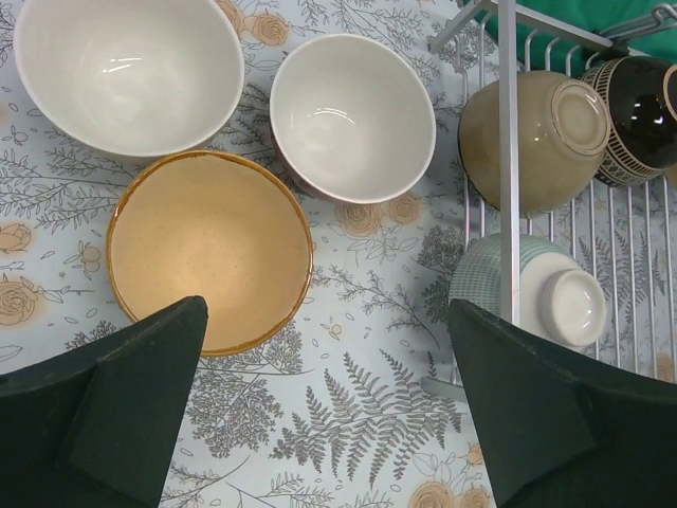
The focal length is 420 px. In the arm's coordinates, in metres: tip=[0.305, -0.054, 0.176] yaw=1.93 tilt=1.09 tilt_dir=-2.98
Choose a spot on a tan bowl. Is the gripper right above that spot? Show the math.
Tan bowl: pixel (205, 224)
Going straight down, the gripper lands at: (267, 316)
Gap right in the picture ≈ -0.036 m
Gap up in the picture ≈ 0.061 m
Picture right, in the arm's axes = (cos(yaw), sin(yaw)) = (cos(1.93), sin(1.93)) = (-0.352, 0.936)
Picture up, in the arm's axes = (-sin(yaw), cos(yaw)) = (-0.936, -0.352)
Move = gap right × picture right + gap up × picture up = -0.036 × (-0.352, 0.936) + 0.061 × (-0.936, -0.352) = (-0.044, -0.055) m
New position = tip + move = (0.305, -0.054) + (-0.044, -0.055) = (0.261, -0.109) m
Length of the move = √((-0.044)² + (-0.055)²) = 0.070 m
Lined up (within 0.02 m)? 0.070 ≥ 0.02, so no
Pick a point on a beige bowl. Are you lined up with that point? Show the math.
Beige bowl: pixel (565, 121)
Going straight down, the gripper lands at: (267, 316)
Gap right in the picture ≈ 0.182 m
Gap up in the picture ≈ 0.129 m
Picture right, in the arm's axes = (cos(yaw), sin(yaw)) = (cos(1.93), sin(1.93)) = (-0.352, 0.936)
Picture up, in the arm's axes = (-sin(yaw), cos(yaw)) = (-0.936, -0.352)
Move = gap right × picture right + gap up × picture up = 0.182 × (-0.352, 0.936) + 0.129 × (-0.936, -0.352) = (-0.185, 0.125) m
New position = tip + move = (0.305, -0.054) + (-0.185, 0.125) = (0.120, 0.071) m
Length of the move = √((-0.185)² + 0.125²) = 0.223 m
Lined up (within 0.02 m)? 0.223 ≥ 0.02, so no
